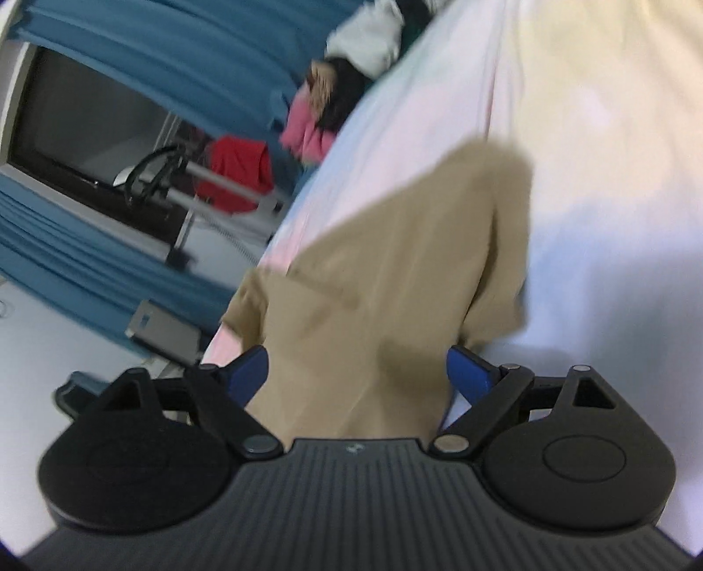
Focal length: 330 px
For point x=257, y=75 and point x=562, y=183, whose distance to the camera is larger? Tell me briefly.
Answer:
Point x=257, y=75, by depth.
Point x=541, y=131 and point x=235, y=161: which one is nearer to the camera? Tell me briefly.
Answer:
Point x=541, y=131.
Figure out whether point x=276, y=114 or point x=112, y=314 is nearer the camera. Tell me briefly.
Answer:
Going with point x=276, y=114.
Depth to point x=97, y=330, please. Tell me briefly.
Answer:
I'd estimate 162.4 centimetres.
